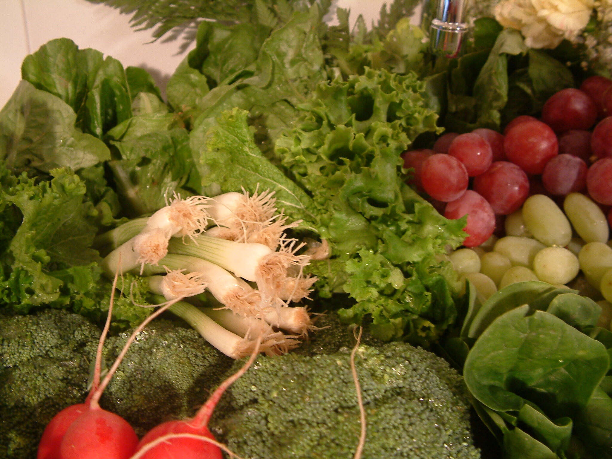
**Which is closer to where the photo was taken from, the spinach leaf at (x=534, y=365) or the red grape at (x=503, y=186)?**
The spinach leaf

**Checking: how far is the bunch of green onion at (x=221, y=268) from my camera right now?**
Roughly 27 cm

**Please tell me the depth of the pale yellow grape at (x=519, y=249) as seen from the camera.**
Roughly 28 cm

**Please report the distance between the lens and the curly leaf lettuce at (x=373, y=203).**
Roughly 26 cm

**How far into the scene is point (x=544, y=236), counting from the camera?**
Roughly 28 cm

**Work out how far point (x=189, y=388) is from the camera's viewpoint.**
Roughly 24 cm

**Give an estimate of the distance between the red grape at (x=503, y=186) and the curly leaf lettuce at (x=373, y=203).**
Roughly 7 cm

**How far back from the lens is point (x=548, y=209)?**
Roughly 28 cm

